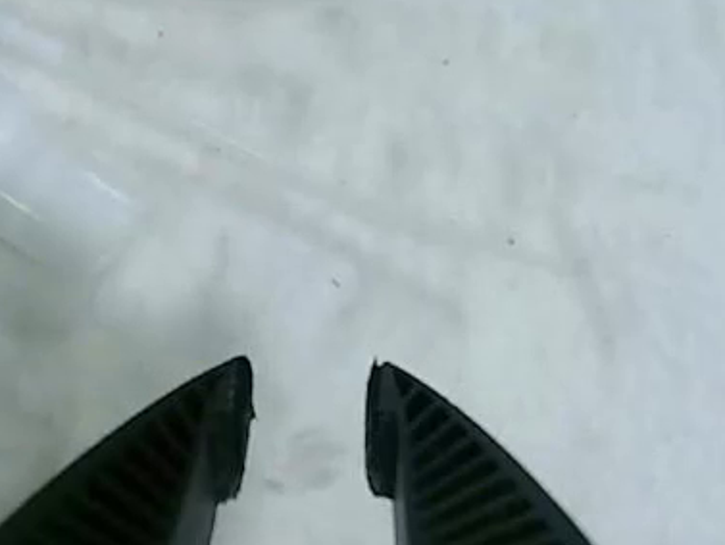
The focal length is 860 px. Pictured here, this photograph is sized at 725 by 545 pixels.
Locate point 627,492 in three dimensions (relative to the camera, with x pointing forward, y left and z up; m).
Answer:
(0.164, -0.050, -0.041)

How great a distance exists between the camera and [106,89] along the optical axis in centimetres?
14.7

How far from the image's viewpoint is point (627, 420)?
0.546ft

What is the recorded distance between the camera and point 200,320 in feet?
0.48

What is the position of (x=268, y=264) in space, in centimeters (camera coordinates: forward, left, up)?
(15.1, 1.7, 0.1)

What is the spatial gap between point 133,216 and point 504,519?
0.08 metres

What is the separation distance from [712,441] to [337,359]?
77mm

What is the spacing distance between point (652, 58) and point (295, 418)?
0.340ft

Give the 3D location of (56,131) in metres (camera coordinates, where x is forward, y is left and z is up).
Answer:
(0.143, 0.051, 0.023)

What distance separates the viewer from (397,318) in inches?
6.16

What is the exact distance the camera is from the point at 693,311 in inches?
6.87

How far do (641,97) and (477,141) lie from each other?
3.8 centimetres

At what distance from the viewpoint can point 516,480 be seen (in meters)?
0.11

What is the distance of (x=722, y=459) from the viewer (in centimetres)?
17.1

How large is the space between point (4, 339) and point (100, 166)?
33mm

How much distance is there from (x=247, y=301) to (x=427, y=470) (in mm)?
54

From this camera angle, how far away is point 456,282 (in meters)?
0.16

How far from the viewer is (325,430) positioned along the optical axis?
150mm
